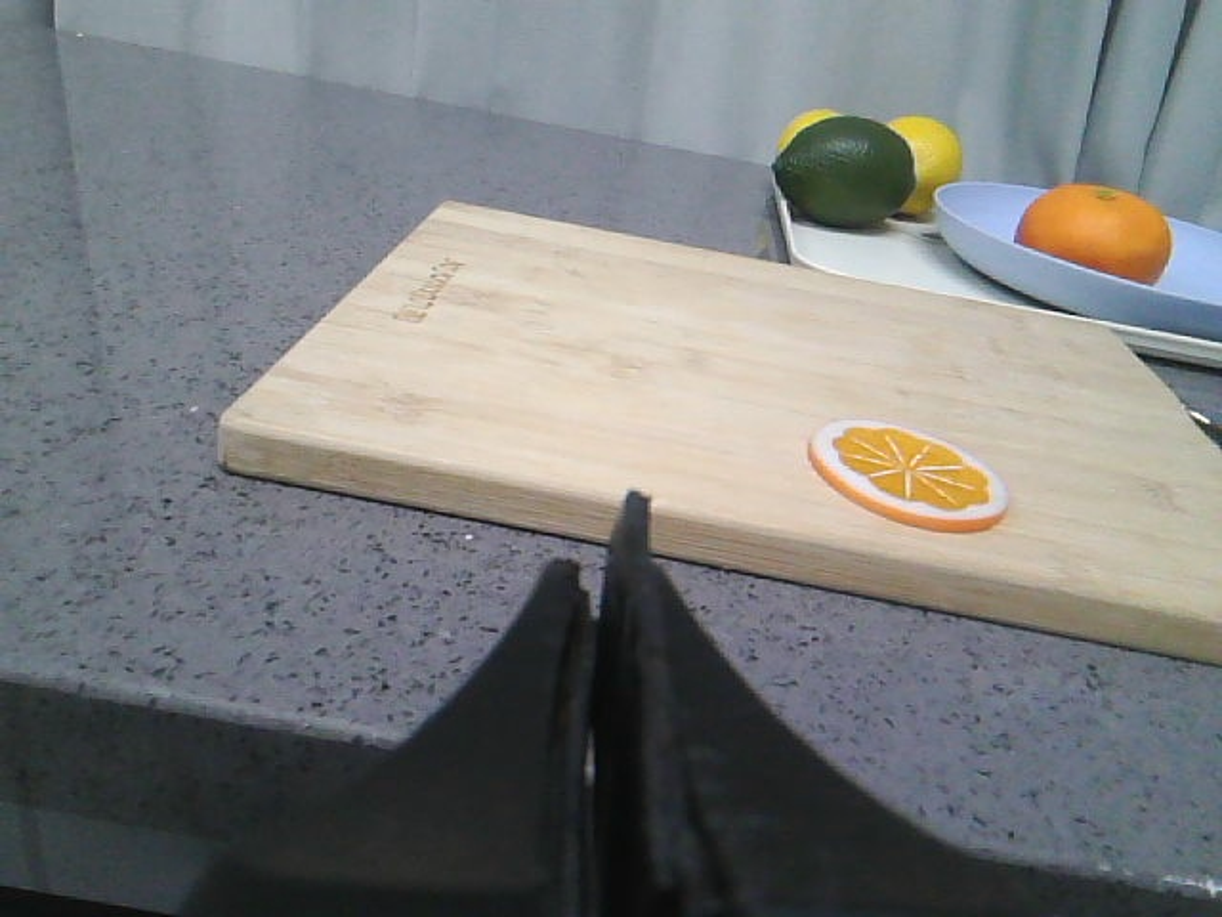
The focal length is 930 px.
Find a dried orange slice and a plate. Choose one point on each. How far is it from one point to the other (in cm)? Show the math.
Dried orange slice: pixel (892, 469), depth ≈ 27.8 cm
Plate: pixel (1165, 304), depth ≈ 45.9 cm
Difference across the image ≈ 19.8 cm
Depth difference = 45.9 - 27.8 = 18.1 cm
Distance = √(difference across the image² + depth difference²) = √(19.8² + 18.1²) = 26.8 cm
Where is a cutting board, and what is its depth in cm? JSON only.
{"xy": [520, 371], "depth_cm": 30.5}
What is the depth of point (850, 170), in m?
0.562
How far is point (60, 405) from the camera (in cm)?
27.3
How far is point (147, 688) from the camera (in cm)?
18.8
